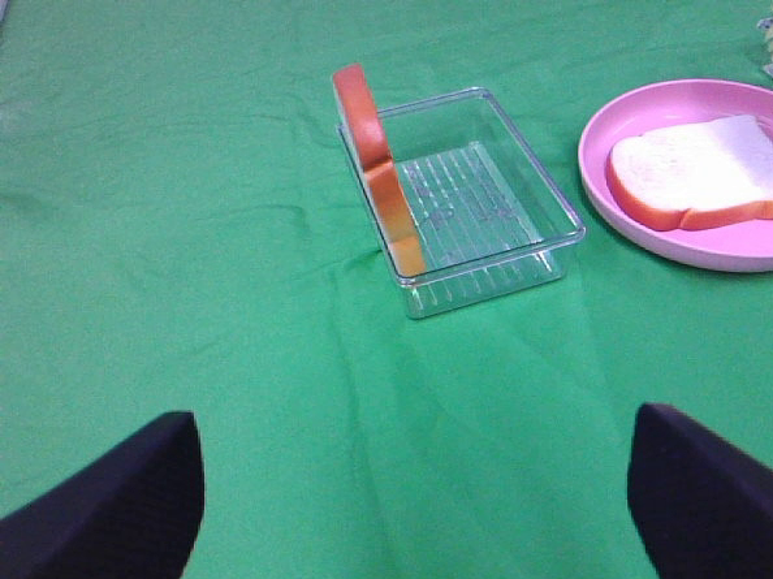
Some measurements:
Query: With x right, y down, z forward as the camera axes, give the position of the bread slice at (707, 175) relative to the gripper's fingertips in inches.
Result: (8.8, -4.5, 14.7)
